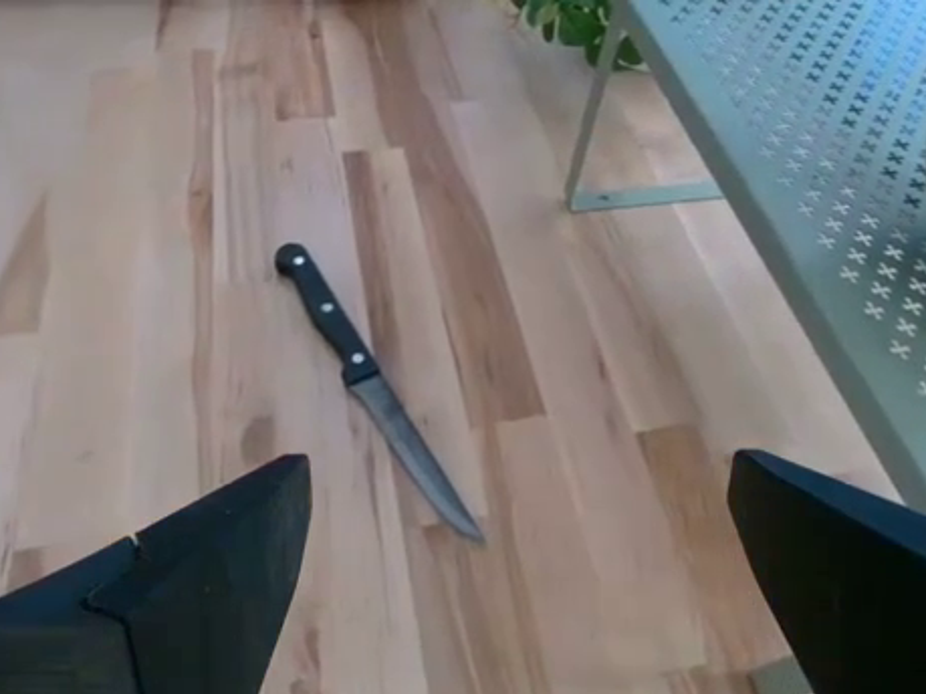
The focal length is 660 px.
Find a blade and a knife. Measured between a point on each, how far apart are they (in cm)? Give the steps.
Blade: pixel (374, 394), depth ≈ 35.1 cm
Knife: pixel (293, 263), depth ≈ 38.8 cm
Gap in the image plane ≈ 9.3 cm
Depth gap = 38.8 - 35.1 = 3.7 cm
Total distance = √(gap in the image plane² + depth gap²) = √(9.3² + 3.7²) = 10.0 cm
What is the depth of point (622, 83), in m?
0.54
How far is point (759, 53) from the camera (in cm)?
29.9
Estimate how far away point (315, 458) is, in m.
0.33
